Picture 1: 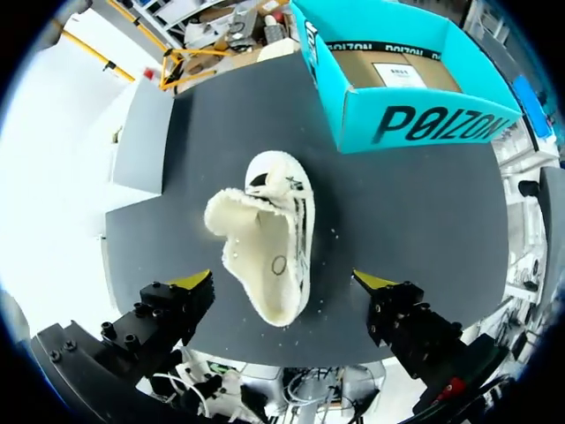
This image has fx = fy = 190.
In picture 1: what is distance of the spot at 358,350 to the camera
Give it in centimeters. Around 24.3 centimeters.
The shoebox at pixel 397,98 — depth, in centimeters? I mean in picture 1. Around 13.9 centimeters.
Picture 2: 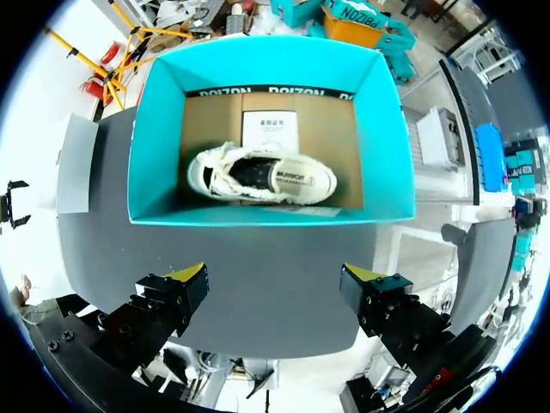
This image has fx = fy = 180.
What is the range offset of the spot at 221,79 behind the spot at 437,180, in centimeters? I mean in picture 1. Around 12.6 centimeters.
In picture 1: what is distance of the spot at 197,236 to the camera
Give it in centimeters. Around 33.3 centimeters.
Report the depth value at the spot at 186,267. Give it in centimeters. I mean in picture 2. Around 34.9 centimeters.
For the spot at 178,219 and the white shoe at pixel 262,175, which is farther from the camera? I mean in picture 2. The white shoe at pixel 262,175.
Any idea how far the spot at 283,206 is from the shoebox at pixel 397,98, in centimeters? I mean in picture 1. Around 17.7 centimeters.
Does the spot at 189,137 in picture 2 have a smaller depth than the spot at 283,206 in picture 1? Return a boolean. False
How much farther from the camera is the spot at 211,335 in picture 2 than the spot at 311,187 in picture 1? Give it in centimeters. 6.0 centimeters.
